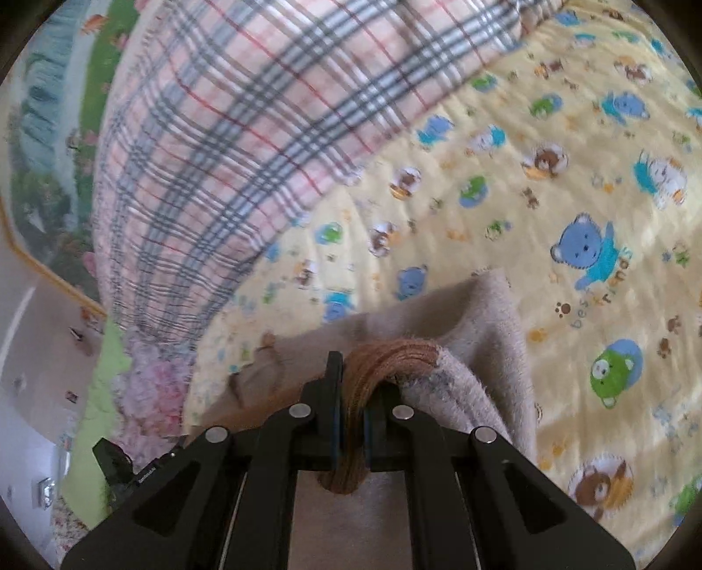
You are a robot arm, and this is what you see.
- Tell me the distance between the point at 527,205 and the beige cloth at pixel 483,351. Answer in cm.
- The distance is about 8.6 cm.
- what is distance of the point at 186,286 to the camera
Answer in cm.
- I'd say 42.7 cm.
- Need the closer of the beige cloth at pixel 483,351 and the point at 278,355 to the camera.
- I'd say the beige cloth at pixel 483,351.
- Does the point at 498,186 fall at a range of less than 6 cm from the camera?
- no
